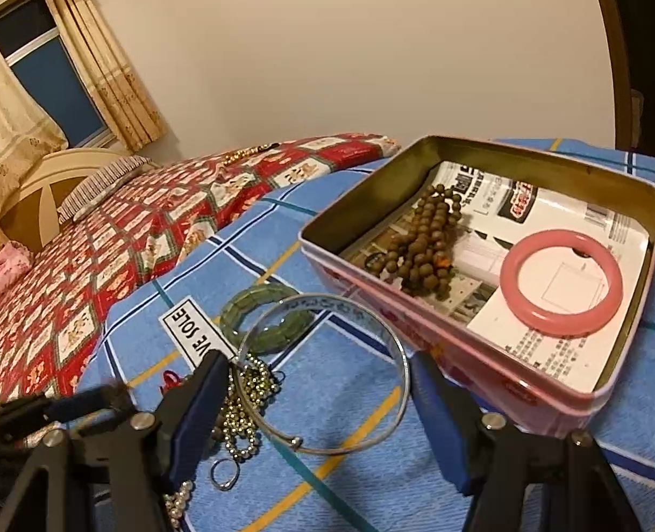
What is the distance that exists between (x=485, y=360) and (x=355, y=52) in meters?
1.448

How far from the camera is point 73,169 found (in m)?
1.503

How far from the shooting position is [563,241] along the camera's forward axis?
0.166 m

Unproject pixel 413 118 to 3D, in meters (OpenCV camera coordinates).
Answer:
(0.372, -0.633, 1.284)

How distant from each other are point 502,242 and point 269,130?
198.8cm

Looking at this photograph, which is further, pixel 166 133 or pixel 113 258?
pixel 166 133

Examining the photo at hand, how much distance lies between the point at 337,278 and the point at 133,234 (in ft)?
1.942

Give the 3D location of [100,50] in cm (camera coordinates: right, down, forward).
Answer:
(-141.5, -138.5, 137.9)

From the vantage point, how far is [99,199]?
1.400 m

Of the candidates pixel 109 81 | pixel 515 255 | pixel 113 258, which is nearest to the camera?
pixel 515 255

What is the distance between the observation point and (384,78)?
1.219 metres

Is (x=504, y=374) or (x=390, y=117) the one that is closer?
(x=504, y=374)

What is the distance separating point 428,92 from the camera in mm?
1147

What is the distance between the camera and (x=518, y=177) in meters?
0.205

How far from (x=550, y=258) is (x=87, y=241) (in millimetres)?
1118

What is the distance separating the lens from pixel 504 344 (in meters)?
0.145

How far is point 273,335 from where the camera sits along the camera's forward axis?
200 millimetres
